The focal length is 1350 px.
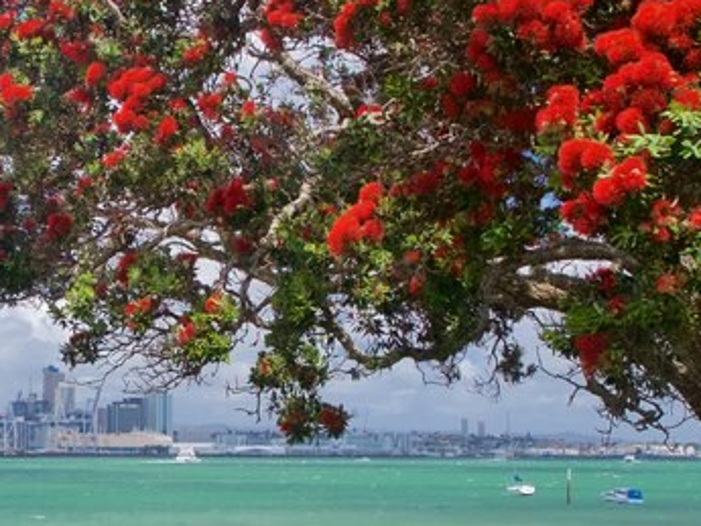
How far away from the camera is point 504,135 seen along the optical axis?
819 centimetres

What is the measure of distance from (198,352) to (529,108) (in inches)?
156

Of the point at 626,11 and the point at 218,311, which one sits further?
the point at 218,311

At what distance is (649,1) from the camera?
23.9 ft

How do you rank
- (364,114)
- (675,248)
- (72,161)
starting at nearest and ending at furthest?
1. (675,248)
2. (364,114)
3. (72,161)

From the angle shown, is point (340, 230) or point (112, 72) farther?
point (112, 72)

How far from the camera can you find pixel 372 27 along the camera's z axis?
8382 mm

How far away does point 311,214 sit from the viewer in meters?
10.9

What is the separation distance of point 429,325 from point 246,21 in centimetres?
309

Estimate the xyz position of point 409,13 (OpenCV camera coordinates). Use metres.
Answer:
(0.34, -1.50, 8.25)

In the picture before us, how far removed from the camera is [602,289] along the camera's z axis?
392 inches

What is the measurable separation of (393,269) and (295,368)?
4.87 feet

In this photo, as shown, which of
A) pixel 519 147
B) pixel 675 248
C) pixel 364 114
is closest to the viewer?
pixel 675 248

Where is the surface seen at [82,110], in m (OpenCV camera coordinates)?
(-2.40, -1.37, 11.89)

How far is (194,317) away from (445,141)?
9.83 feet

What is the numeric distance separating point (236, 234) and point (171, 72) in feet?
4.87

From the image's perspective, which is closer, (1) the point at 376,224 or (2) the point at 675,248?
(2) the point at 675,248

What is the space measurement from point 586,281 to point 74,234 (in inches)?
182

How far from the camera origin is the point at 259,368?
11.3 metres

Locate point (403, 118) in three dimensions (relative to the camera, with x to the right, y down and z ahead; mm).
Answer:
(340, -980, 9316)

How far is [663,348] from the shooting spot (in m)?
11.7

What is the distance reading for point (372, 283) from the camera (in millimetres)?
9890

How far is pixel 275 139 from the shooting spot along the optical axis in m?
12.0
